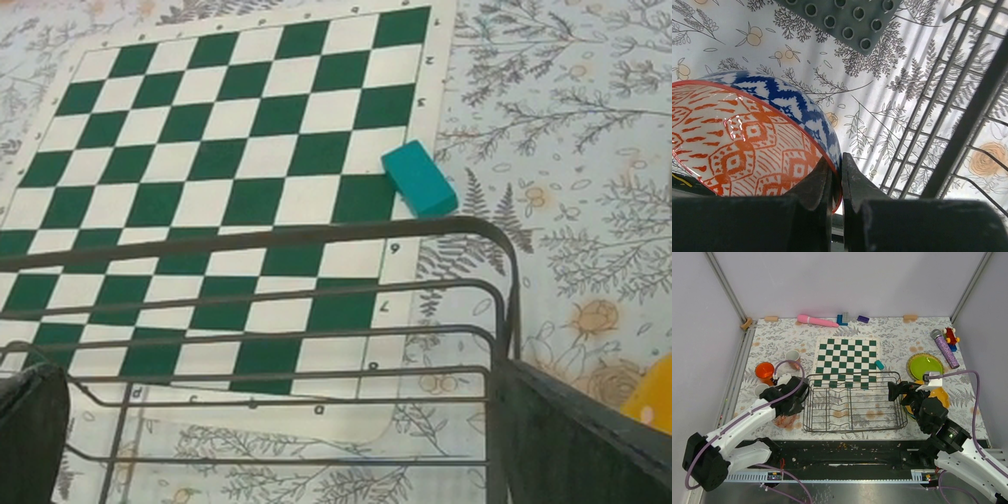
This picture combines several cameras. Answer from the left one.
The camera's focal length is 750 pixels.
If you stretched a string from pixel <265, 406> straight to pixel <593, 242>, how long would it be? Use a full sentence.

Taking depth into account, pixel <265, 406> and pixel <593, 242> are 191 millimeters apart.

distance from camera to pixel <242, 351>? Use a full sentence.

Pixel <242, 351> is at a depth of 418 millimeters.

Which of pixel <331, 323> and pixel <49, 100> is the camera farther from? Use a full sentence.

Between pixel <331, 323> and pixel <49, 100>, the more distant from the lens is pixel <49, 100>.

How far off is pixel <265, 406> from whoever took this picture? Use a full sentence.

In camera coordinates, pixel <265, 406> has a depth of 395 millimeters.

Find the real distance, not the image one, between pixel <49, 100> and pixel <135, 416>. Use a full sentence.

Going straight from pixel <49, 100> to pixel <135, 416> covers 318 millimeters.

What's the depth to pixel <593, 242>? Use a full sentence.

The depth at pixel <593, 242> is 397 millimeters.

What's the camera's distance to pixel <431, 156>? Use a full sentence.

The image puts pixel <431, 156> at a depth of 456 millimeters.

